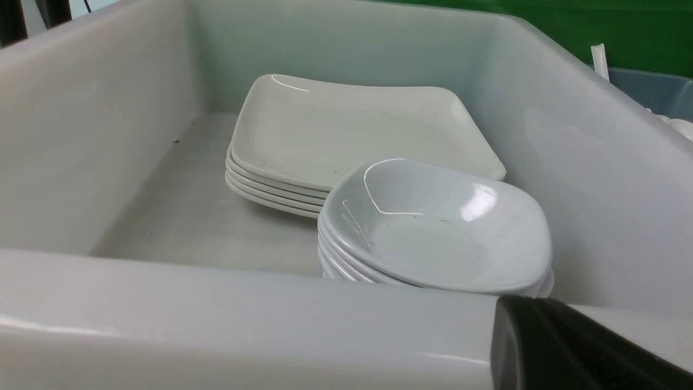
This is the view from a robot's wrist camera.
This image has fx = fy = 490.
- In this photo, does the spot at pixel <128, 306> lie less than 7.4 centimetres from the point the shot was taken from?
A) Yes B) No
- B)
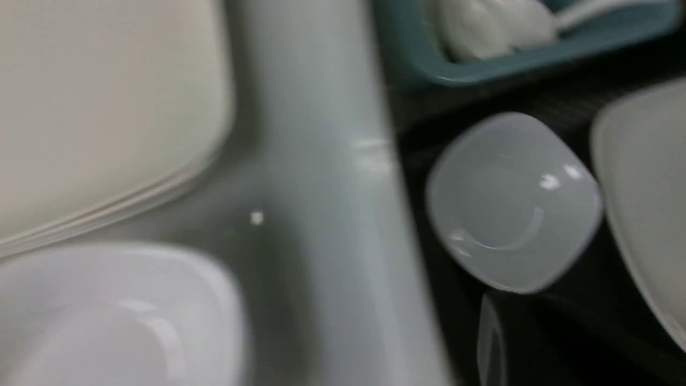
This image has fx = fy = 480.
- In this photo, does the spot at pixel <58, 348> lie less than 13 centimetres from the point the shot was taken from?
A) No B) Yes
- A)
